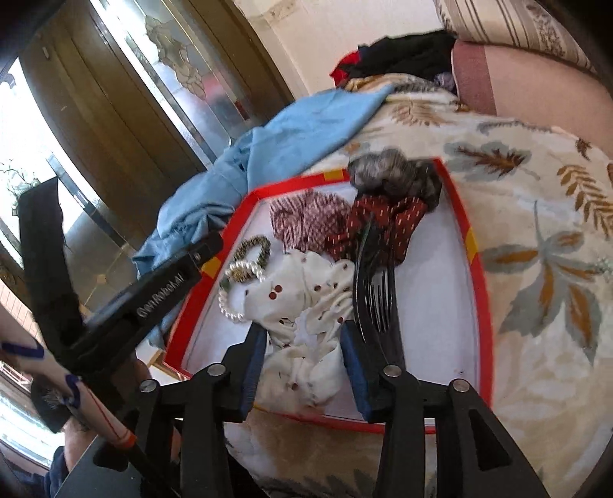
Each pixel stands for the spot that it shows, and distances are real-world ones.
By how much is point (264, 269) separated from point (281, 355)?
0.467 feet

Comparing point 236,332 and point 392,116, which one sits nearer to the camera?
point 236,332

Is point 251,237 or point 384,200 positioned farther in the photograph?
point 251,237

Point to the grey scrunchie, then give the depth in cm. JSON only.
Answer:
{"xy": [395, 176], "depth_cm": 17.1}

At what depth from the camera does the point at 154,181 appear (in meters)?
0.77

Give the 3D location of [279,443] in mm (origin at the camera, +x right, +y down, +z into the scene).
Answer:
(-17, 132, 136)

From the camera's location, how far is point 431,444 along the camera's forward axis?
0.305ft

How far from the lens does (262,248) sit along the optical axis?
0.827ft

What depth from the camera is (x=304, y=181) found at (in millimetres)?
301

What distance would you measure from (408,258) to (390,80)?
570 millimetres

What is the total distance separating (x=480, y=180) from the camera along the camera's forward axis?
0.678 feet

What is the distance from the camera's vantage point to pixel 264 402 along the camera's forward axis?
96 mm

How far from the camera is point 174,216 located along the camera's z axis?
388mm

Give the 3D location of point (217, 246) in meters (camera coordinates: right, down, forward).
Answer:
(-0.070, -0.015, 0.184)

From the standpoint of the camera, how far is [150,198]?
785 mm

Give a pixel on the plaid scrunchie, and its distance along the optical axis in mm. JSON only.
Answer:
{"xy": [307, 220], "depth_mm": 215}

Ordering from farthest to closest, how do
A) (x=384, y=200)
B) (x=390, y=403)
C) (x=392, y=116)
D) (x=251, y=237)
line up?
(x=392, y=116) → (x=251, y=237) → (x=384, y=200) → (x=390, y=403)

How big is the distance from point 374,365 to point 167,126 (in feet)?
3.43

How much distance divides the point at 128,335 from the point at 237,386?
0.05 m

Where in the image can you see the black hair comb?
(377, 291)
